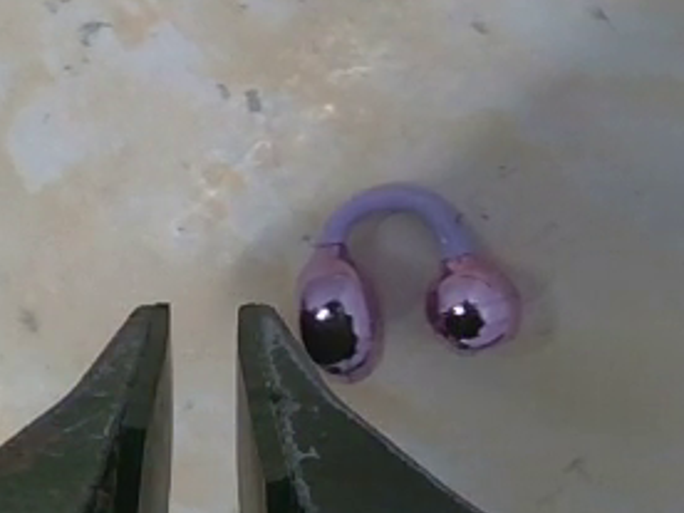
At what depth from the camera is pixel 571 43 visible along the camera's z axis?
142mm

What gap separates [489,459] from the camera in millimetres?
161

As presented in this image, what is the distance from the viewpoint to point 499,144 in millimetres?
148

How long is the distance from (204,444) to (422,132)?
0.206ft

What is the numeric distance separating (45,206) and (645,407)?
95 mm

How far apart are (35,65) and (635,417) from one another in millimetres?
103

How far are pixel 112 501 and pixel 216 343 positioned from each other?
0.086 meters

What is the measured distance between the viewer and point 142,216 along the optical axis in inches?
6.53

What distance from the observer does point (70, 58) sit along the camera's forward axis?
16.2 cm

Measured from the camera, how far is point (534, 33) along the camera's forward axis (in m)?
0.142

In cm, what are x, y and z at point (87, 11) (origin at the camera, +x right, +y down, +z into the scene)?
(-3.9, -3.7, 15.9)

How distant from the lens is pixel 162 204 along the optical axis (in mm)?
164

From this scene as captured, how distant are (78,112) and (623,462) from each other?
9.5cm

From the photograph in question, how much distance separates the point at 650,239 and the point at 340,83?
0.047 metres

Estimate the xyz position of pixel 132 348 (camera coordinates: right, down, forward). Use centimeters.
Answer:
(-2.4, 1.0, 12.2)

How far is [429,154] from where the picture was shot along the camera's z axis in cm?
15.1

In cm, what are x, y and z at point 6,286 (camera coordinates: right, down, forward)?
(-5.7, 0.5, 17.7)

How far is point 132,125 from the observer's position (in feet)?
0.532
